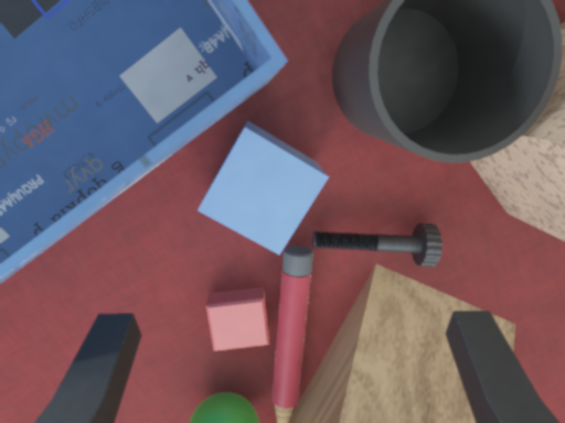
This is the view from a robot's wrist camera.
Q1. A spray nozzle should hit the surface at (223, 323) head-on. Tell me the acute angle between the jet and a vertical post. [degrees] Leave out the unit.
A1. 0

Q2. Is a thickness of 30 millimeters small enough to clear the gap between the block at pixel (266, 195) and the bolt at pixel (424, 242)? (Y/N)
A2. N

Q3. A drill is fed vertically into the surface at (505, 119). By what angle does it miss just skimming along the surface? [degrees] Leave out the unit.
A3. 0

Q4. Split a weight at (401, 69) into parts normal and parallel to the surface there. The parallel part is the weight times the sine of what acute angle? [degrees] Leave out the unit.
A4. 0

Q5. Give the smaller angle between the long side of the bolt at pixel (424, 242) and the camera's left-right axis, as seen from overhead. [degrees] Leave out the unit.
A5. 4

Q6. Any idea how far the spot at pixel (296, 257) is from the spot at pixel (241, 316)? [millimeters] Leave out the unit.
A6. 46

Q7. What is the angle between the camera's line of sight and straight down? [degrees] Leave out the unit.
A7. 16

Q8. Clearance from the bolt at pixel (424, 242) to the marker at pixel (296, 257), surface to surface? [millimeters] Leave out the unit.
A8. 3

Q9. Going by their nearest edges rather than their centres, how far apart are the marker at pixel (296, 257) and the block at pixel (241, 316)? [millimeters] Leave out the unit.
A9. 4

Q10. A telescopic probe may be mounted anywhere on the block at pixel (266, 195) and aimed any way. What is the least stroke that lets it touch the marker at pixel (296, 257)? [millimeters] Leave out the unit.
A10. 12

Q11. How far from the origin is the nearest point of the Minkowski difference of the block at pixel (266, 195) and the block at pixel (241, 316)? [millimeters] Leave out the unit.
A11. 38

